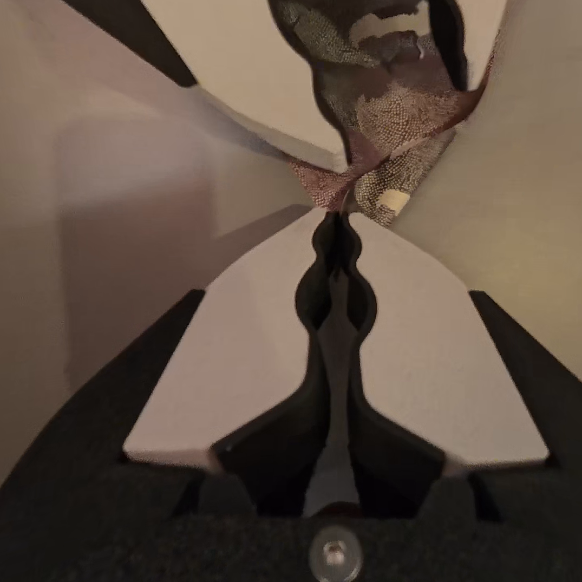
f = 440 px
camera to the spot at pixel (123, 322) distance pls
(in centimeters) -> 15.9cm
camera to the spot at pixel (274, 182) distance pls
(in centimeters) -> 14.5cm
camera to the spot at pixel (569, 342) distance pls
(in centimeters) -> 14.0cm
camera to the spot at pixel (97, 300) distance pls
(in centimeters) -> 15.9cm
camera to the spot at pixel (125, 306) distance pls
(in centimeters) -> 15.8cm
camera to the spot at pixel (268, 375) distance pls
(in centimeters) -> 7.7cm
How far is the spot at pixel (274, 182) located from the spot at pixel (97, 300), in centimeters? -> 7.3cm
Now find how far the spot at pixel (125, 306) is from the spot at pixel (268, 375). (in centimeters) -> 9.6cm
